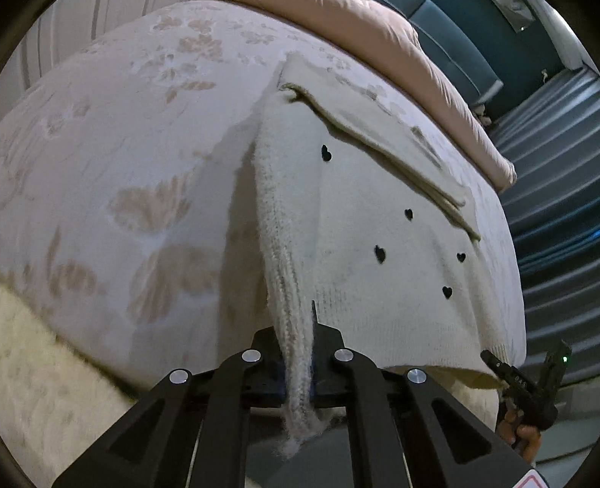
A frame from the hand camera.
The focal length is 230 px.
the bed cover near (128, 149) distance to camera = 163 millimetres
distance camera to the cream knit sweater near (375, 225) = 242 millimetres
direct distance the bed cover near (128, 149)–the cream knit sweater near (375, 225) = 263 millimetres
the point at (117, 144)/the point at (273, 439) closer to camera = the point at (273, 439)
